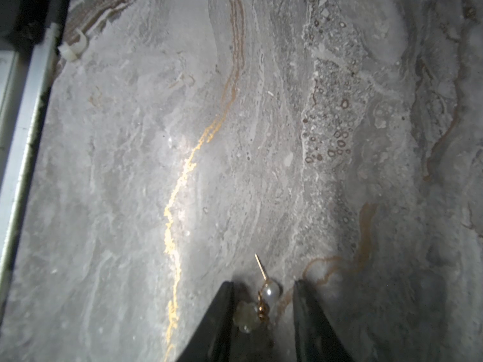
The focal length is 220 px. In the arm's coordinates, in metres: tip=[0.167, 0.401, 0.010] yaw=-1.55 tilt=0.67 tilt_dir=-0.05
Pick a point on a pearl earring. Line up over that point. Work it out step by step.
Pearl earring: at (269, 291)
Going straight down, the gripper lands at: (267, 292)
Offset right in the image ≈ 0.000 m
Offset up in the image ≈ 0.000 m
Image right, in the arm's axes = (cos(yaw), sin(yaw)) = (cos(-1.55), sin(-1.55)) = (0.021, -1.000)
Image up, in the arm's axes = (-sin(yaw), cos(yaw)) = (1.000, 0.021)
Move = offset right × image right + offset up × image up = 0.000 × (0.021, -1.000) + 0.000 × (1.000, 0.021) = (0.000, 0.000) m
Target = tip + move = (0.167, 0.401) + (0.000, 0.000) = (0.167, 0.401) m
Length of the move = √(0.000² + 0.000²) = 0.000 m
Already lined up (within 0.02 m)? 0.000 < 0.02, so yes
